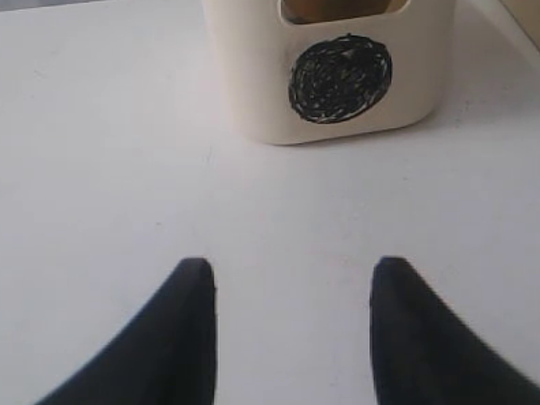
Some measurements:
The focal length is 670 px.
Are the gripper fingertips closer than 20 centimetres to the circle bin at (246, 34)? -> no
